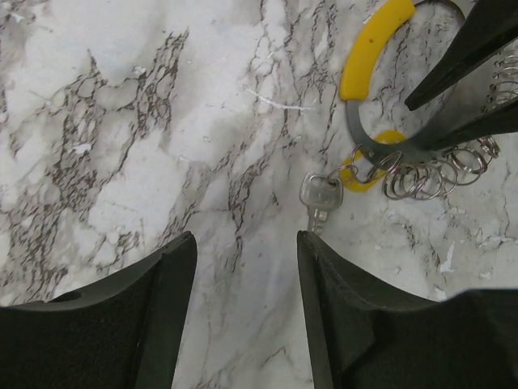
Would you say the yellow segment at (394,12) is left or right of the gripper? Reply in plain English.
The answer is right.

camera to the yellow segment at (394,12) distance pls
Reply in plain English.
Somewhere near 20.0 centimetres.

